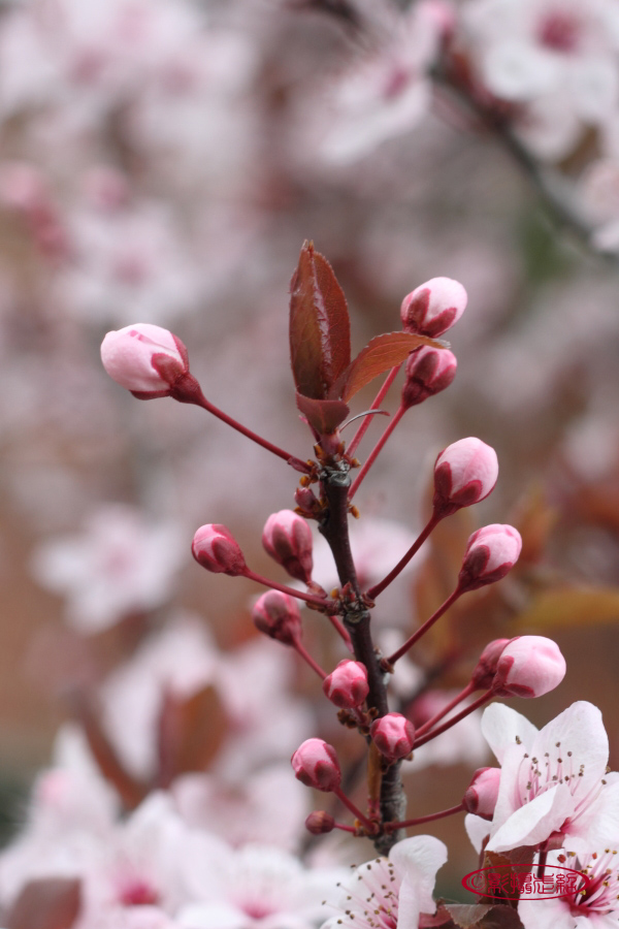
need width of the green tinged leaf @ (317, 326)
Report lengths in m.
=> 0.008 m.
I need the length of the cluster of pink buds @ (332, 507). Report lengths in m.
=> 0.081 m.
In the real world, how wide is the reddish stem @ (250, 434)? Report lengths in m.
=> 0.001 m.
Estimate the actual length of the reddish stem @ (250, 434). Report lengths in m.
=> 0.018 m.
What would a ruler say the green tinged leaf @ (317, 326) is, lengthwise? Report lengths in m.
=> 0.021 m.
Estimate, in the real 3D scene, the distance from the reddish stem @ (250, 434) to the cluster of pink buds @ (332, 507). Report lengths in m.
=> 0.015 m.
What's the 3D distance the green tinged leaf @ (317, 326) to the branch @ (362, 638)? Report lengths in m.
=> 0.044 m.
